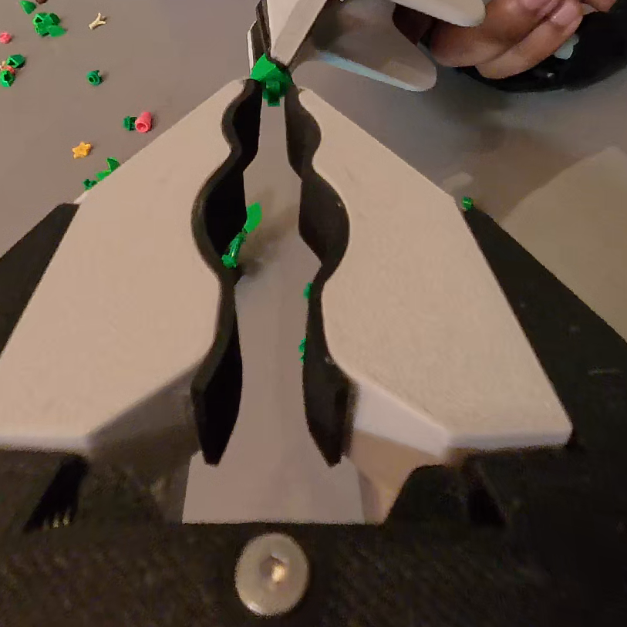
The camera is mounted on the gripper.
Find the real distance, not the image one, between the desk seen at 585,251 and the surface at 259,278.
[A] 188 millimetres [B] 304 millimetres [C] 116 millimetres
C
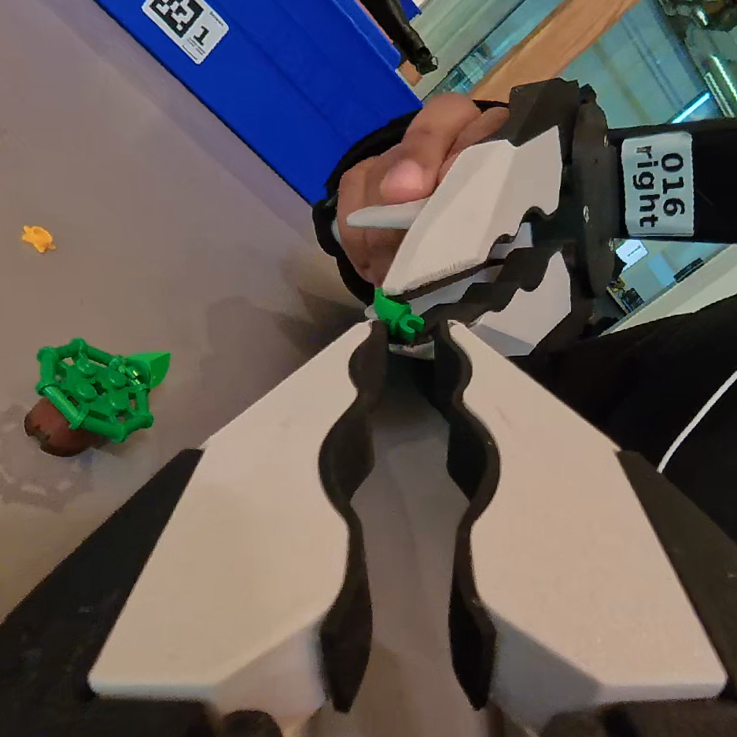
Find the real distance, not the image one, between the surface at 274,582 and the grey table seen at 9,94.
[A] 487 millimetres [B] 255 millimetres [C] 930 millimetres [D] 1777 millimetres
B
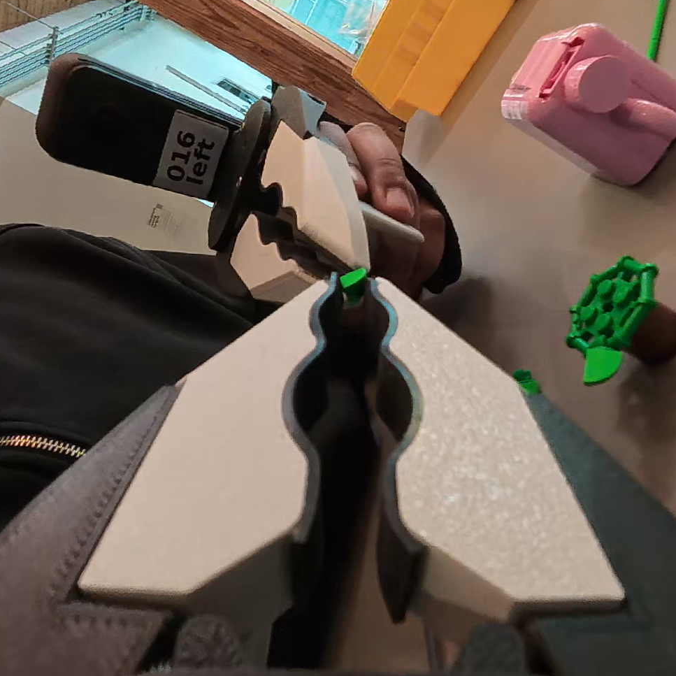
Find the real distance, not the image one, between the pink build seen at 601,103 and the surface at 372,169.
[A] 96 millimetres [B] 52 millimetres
A
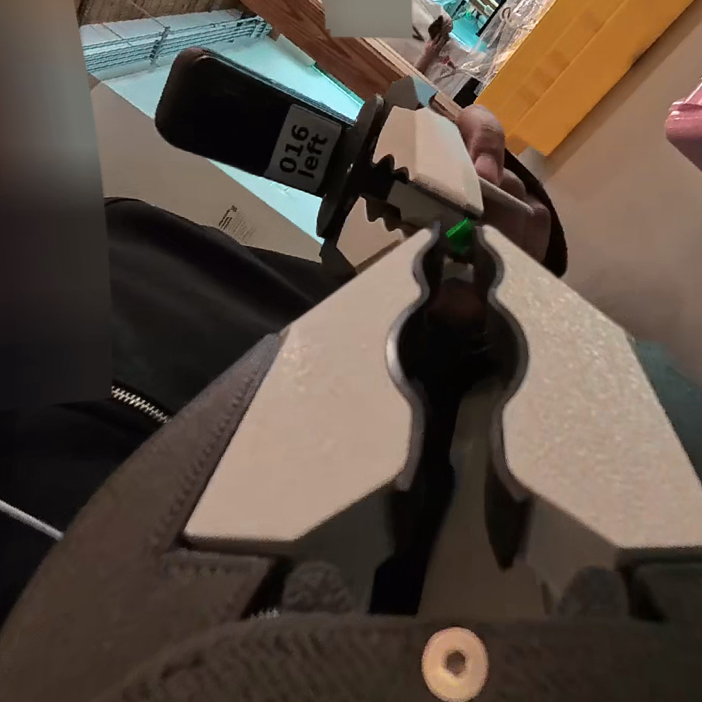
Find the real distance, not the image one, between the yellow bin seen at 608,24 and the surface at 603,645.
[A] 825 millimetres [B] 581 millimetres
B
